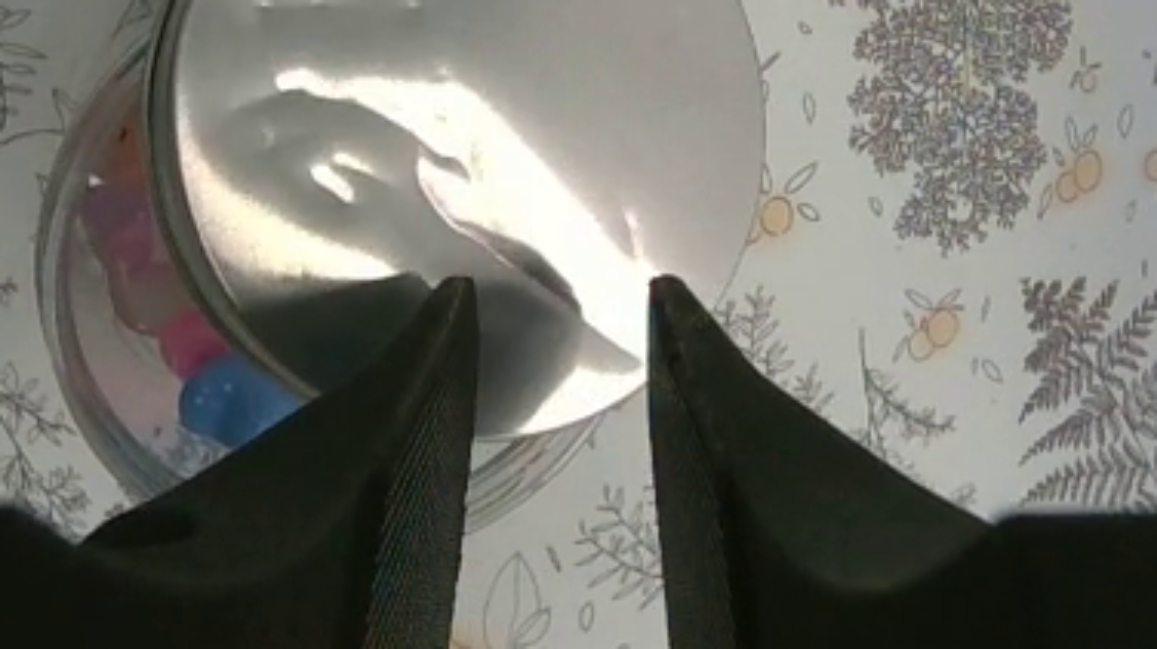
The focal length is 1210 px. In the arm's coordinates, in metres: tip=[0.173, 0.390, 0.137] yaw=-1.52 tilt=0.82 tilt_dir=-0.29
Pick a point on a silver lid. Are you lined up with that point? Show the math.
Silver lid: at (456, 47)
Going straight down, the gripper lands at: (535, 284)
Error right in the picture: about -0.009 m
Error up in the picture: about 0.031 m
Picture right, in the arm's axes = (cos(yaw), sin(yaw)) = (cos(-1.52), sin(-1.52)) = (0.051, -0.999)
Picture up, in the arm's axes = (-sin(yaw), cos(yaw)) = (0.999, 0.051)
Move = error right * picture right + error up * picture up = -0.009 * (0.051, -0.999) + 0.031 * (0.999, 0.051) = (0.031, 0.011) m
New position = tip + move = (0.173, 0.390) + (0.031, 0.011) = (0.204, 0.401) m
Length of the move = sqrt(0.031^2 + 0.011^2) = 0.033 m
Lined up (within 0.02 m)? 0.033 >= 0.02, so no
